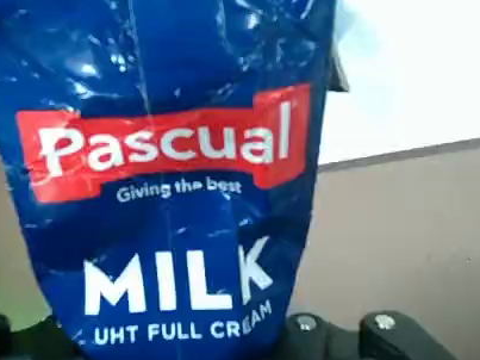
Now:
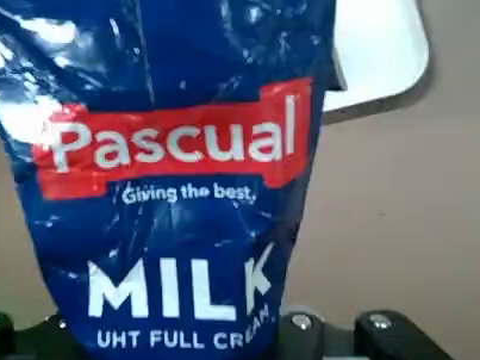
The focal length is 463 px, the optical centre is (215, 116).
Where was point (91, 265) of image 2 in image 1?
moved
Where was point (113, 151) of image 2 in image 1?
moved
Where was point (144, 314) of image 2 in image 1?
moved
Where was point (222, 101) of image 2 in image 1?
moved
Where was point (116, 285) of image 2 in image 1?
moved
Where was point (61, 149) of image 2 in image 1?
moved
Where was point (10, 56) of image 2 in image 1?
moved
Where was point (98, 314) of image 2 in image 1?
moved
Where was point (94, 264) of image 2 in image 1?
moved
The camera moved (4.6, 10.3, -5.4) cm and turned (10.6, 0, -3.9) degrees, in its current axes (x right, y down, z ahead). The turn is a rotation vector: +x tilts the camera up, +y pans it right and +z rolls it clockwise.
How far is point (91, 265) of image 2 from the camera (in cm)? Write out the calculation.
Same point in image 1: it moved, so can't triangulate
Depth ≈ 8.1 cm
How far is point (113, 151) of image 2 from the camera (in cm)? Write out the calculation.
Same point in image 1: it moved, so can't triangulate
Depth ≈ 7.5 cm
